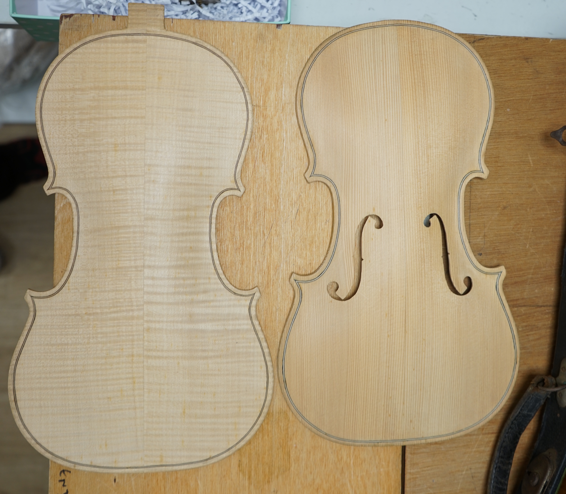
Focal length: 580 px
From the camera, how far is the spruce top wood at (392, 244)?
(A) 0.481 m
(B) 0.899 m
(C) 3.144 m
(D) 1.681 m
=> (A)
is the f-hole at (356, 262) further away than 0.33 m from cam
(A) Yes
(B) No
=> (A)
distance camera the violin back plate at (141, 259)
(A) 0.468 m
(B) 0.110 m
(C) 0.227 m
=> (A)
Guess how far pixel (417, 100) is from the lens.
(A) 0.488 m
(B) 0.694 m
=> (A)
